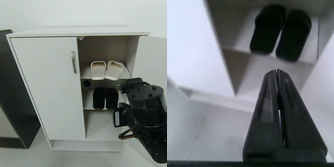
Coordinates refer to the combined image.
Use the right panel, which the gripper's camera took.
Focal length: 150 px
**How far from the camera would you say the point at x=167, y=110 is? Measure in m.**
~0.790 meters

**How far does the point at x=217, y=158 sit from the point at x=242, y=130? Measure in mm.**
~159 millimeters

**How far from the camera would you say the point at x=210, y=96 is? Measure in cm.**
~80.9 centimeters

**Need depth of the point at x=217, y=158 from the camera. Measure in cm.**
~68.4 centimeters

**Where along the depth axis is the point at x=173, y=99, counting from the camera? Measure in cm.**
~81.9 centimeters

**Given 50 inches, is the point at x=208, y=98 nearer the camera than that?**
yes

